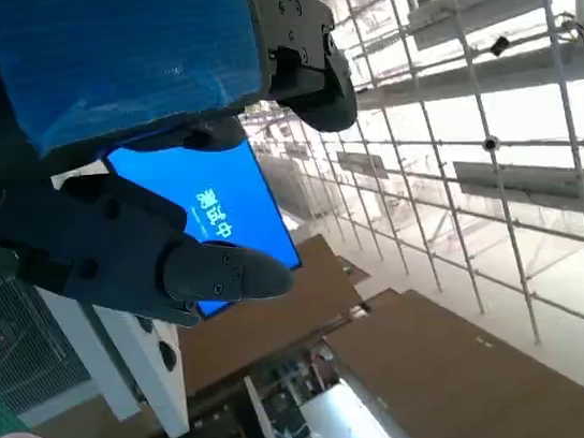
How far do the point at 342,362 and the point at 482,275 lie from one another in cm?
139.4

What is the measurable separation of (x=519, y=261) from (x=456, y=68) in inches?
56.65

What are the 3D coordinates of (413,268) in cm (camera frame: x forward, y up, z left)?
(424.7, -49.6, -120.7)

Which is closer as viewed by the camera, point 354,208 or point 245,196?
point 245,196

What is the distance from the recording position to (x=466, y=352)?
8.161ft

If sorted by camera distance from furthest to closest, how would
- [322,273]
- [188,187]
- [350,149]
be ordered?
[350,149], [322,273], [188,187]

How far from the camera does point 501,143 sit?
2.731m

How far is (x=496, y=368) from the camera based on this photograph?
2.315 m

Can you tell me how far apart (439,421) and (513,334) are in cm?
120.8

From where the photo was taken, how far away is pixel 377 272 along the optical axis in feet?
14.832

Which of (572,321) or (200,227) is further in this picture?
(572,321)

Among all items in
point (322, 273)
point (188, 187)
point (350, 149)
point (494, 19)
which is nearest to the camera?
point (188, 187)

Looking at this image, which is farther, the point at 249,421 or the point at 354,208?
the point at 354,208

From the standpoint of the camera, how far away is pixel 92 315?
3.111 feet

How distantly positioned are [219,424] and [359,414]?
920 mm

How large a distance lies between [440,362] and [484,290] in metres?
1.226

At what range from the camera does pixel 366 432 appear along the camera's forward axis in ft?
8.601

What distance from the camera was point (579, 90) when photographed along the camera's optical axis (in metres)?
2.250

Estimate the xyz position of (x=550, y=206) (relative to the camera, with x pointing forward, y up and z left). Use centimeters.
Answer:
(257.2, 7.4, -154.1)

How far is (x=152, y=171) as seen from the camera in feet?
3.540

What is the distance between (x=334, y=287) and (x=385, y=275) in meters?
1.205

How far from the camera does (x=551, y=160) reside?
253.7 centimetres

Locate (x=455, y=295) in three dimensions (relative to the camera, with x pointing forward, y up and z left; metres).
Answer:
(3.600, -0.645, -1.373)
